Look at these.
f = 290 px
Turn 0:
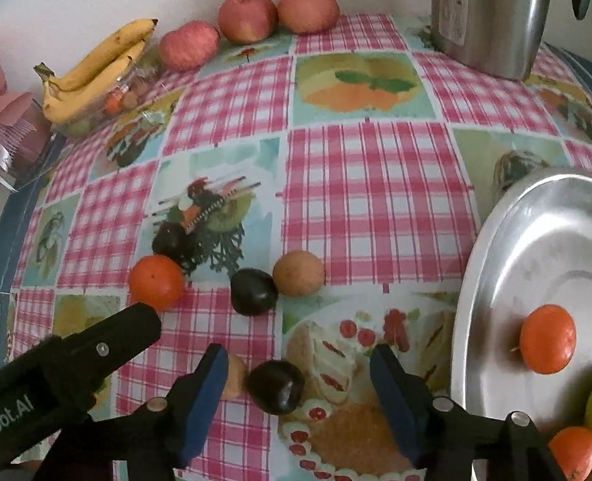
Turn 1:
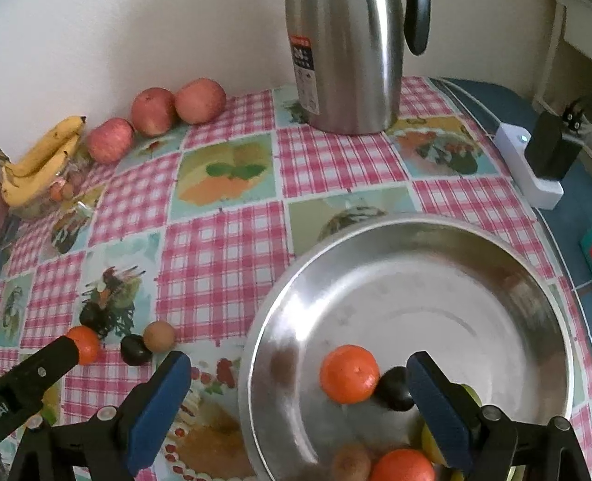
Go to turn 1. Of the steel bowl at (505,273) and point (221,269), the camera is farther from point (221,269).
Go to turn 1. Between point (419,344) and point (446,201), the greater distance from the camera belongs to point (446,201).
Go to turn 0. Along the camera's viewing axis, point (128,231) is 8.3 in out.
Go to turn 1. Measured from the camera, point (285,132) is 12.8 in away.
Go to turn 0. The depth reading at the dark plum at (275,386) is 4.7 in.
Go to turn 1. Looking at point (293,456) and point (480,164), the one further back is point (480,164).
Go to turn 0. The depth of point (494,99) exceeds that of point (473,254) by 2.8 in.
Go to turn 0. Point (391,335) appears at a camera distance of 5.3 in.
